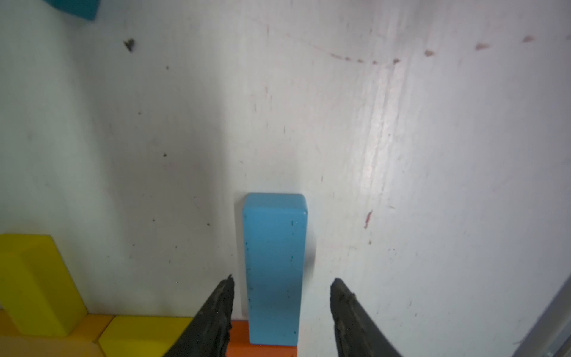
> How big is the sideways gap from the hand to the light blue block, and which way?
My estimate is 4 millimeters to the left.
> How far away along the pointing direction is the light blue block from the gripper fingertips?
6 millimeters ahead.
